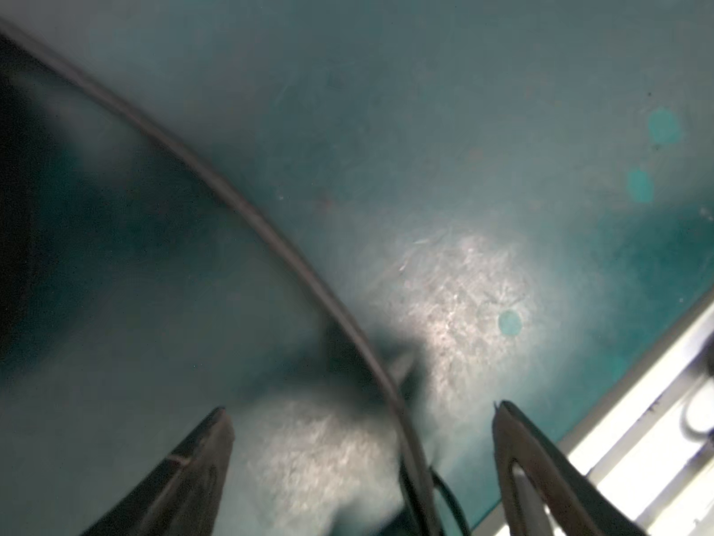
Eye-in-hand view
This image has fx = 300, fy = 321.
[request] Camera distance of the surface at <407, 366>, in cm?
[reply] I'd say 13.1 cm.
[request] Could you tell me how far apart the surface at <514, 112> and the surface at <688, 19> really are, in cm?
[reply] Looks like 9.5 cm.
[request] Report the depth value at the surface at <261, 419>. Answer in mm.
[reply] About 127 mm from the camera.
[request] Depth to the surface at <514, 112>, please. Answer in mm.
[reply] About 132 mm.
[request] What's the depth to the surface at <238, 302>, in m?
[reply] Looks like 0.126 m.
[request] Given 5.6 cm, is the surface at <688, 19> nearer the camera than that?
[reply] No
